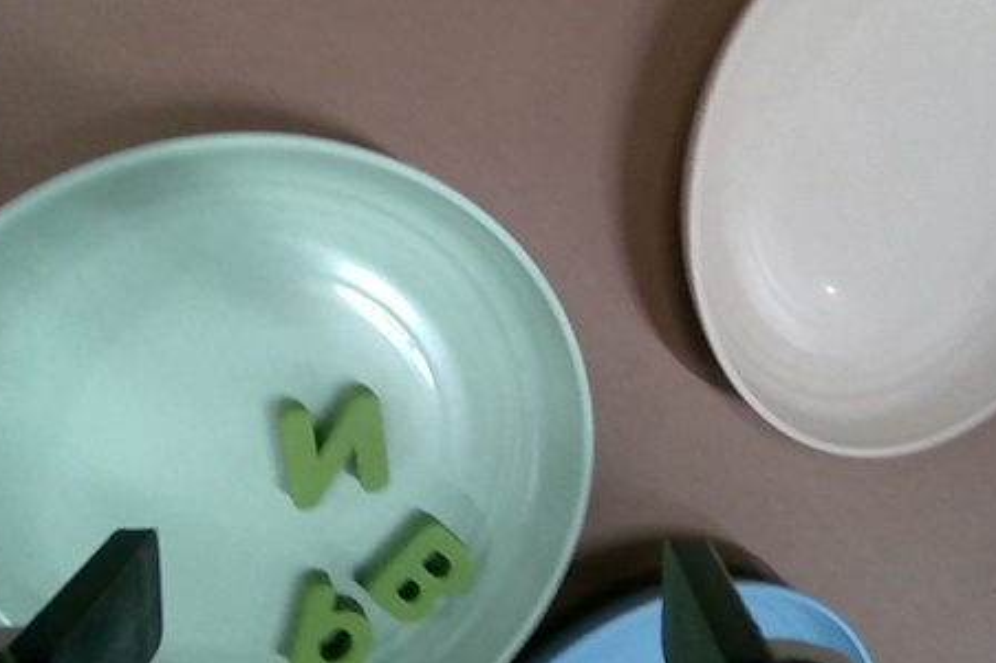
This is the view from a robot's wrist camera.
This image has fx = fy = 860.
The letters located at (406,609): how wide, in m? about 0.030 m
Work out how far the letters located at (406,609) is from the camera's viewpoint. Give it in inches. about 10.5 in
